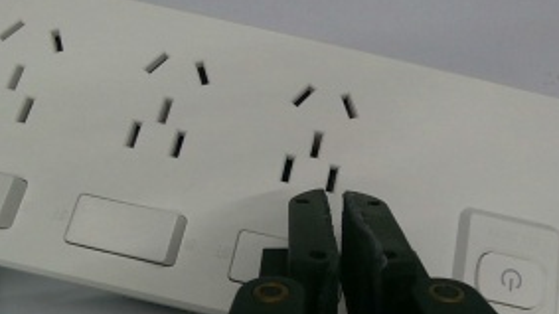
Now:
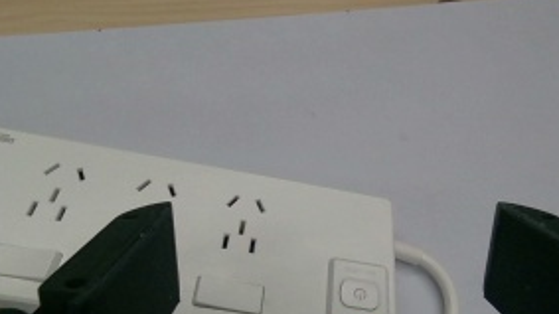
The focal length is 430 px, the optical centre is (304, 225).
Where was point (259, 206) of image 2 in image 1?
[348, 106]
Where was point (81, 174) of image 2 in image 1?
[58, 41]
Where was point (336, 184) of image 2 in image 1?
[472, 65]
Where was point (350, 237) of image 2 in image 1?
[501, 172]
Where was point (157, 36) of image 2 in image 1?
out of view
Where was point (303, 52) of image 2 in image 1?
out of view
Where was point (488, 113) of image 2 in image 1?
out of view
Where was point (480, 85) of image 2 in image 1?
out of view
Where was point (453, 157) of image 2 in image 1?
out of view
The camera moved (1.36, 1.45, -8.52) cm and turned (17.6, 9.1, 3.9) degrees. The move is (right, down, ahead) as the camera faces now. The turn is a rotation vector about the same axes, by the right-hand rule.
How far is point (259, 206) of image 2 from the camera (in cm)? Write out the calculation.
Match in image 1: (348, 106)
Lens distortion: small
Without the rotation = (348, 106) rotated by (-17.6, -9.1, -3.9) degrees = (275, 241)
Shift in y = 241 - 206 = 35 px
Pixels from centre = 241 - 225 = 16 px
Depth = (focal length * move down - pixels from centre * move ahead) / shift = (430 * 1.45 - 16 * (-8.52)) / 35 = (623.5 - (-136.32)) / 35 = 759.82 / 35 = 21.7 cm
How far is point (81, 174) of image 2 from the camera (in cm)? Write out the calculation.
Match in image 1: (58, 41)
Lens distortion: small
Without the rotation = (58, 41) rotated by (-17.6, -9.1, -3.9) degrees = (-27, 191)
Shift in x = -27 - 81 = -108 px
Pixels from centre = -27 - 304 = -331 px
Depth = (focal length * move right - pixels from centre * move ahead) / shift = (430 * 1.36 - (-331) * (-8.52)) / (-108) = (584.8 - 2820.12) / (-108) = -2235.32 / (-108) = 20.7 cm
